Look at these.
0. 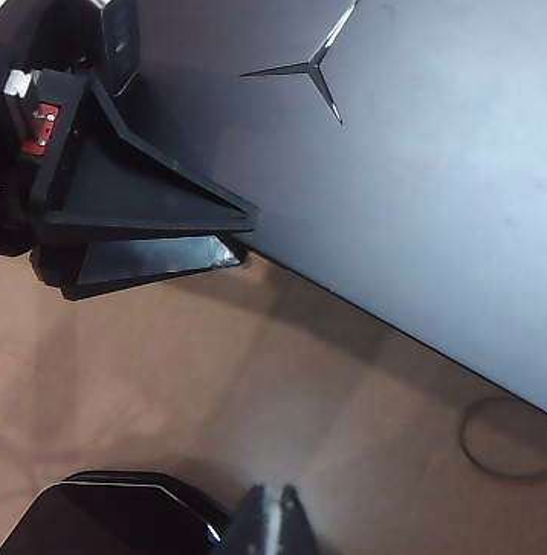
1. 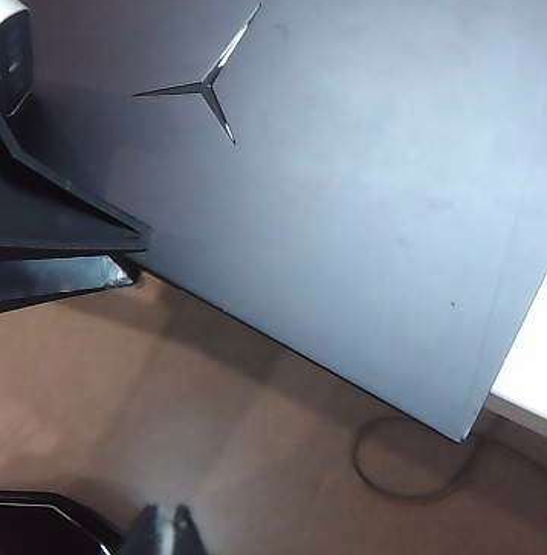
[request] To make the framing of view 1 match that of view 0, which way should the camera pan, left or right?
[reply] left
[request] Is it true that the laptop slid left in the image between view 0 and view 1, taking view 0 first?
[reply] yes
